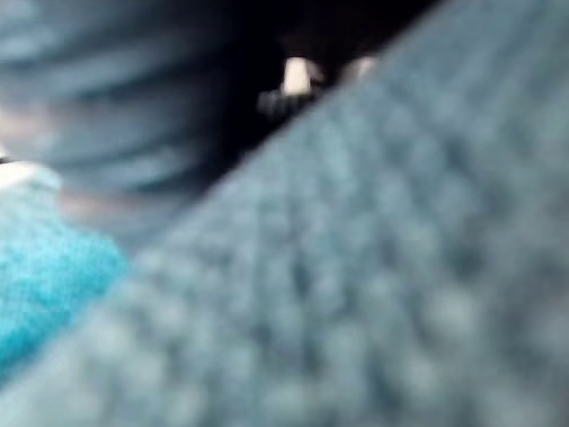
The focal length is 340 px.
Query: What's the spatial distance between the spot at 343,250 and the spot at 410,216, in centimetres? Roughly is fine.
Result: 2 centimetres
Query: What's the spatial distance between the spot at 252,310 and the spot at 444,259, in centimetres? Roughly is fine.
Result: 5 centimetres
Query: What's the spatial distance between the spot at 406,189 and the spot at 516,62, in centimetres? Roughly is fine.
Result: 4 centimetres
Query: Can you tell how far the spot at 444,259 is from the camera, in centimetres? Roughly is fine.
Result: 8 centimetres
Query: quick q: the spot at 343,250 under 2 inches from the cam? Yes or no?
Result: no
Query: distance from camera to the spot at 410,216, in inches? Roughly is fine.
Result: 3 inches
